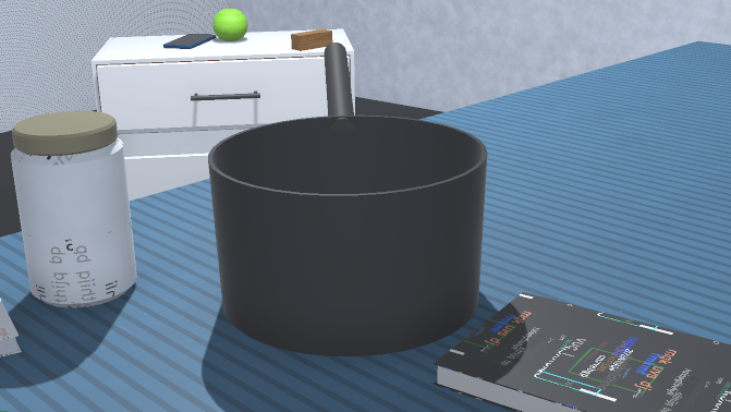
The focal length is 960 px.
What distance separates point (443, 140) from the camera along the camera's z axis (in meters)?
0.757

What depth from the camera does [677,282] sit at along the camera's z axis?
0.749 meters

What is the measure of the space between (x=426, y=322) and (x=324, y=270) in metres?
0.083

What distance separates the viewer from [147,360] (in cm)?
64.1

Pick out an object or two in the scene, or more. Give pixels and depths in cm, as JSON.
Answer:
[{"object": "jar", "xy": [73, 207], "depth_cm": 68.7}, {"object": "pot", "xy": [349, 243], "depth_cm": 61.4}, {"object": "book", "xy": [624, 383], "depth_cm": 57.8}]

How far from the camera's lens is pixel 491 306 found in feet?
2.339

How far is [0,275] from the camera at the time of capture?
2.551 ft

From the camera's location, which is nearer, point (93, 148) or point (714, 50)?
point (93, 148)

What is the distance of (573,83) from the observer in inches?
55.06

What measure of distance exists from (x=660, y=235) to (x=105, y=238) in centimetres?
46.7

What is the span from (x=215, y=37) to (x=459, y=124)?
1.226 metres

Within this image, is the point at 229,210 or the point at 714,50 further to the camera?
the point at 714,50

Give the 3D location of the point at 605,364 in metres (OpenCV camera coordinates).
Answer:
(0.148, 0.098, 0.599)

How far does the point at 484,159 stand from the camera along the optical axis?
669mm

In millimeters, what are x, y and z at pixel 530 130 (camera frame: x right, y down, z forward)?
(198, -91, 1166)

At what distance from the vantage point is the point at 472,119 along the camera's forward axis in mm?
1219

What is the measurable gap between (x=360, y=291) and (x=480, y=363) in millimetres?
90

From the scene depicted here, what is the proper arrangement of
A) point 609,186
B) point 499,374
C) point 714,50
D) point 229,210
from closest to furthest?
1. point 499,374
2. point 229,210
3. point 609,186
4. point 714,50
